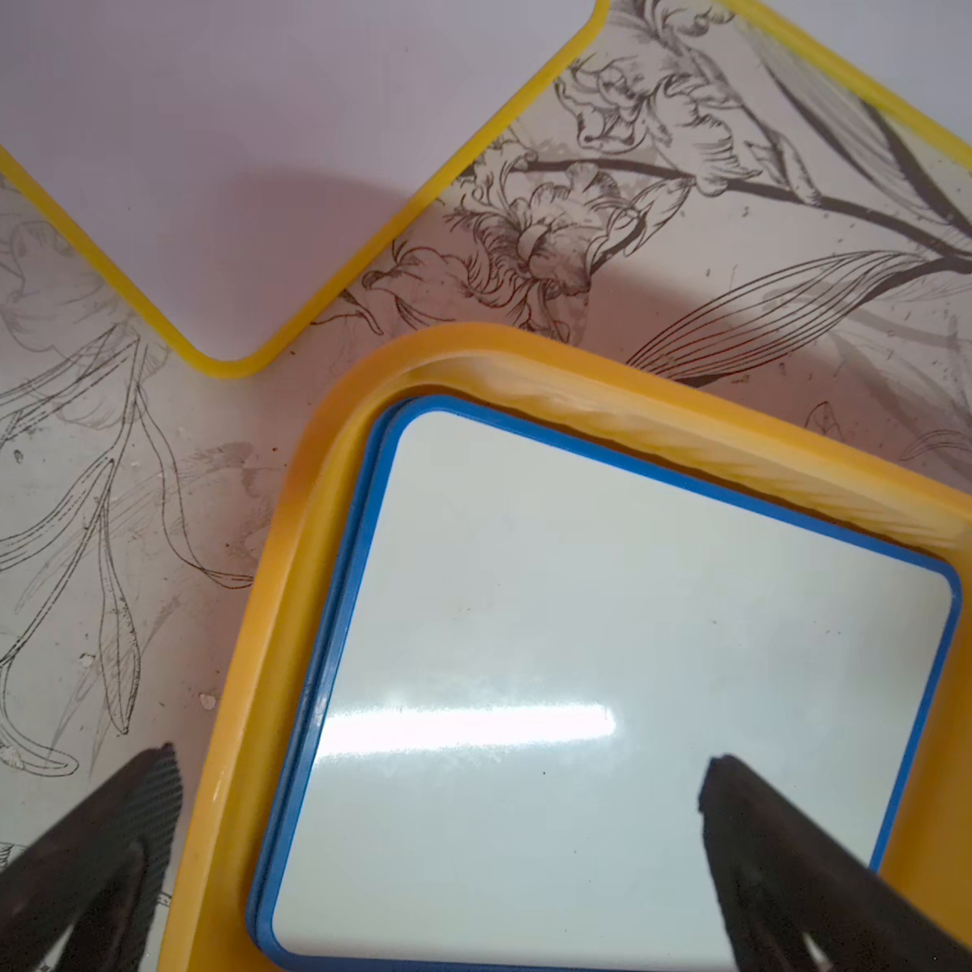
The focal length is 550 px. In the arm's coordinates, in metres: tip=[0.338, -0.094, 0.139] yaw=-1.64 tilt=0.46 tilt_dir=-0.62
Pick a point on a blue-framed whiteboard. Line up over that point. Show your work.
Blue-framed whiteboard: pixel (590, 622)
Where the gripper would land: (367, 600)
Offset right in the picture ~ 0.091 m
Offset up in the picture ~ -0.017 m
Picture right, in the arm's axes = (cos(yaw), sin(yaw)) = (cos(-1.64), sin(-1.64)) = (-0.069, -0.998)
Picture up, in the arm's axes = (-sin(yaw), cos(yaw)) = (0.998, -0.069)
Move = offset right * picture right + offset up * picture up = 0.091 * (-0.069, -0.998) + (-0.017) * (0.998, -0.069) = (-0.023, -0.090) m
Goal = tip + move = (0.338, -0.094) + (-0.023, -0.090) = (0.315, -0.184) m
Length of the move = sqrt((-0.023)**2 + (-0.090)**2) = 0.093 m
Lined up already (within 0.02 m)? 0.093 >= 0.02, so no
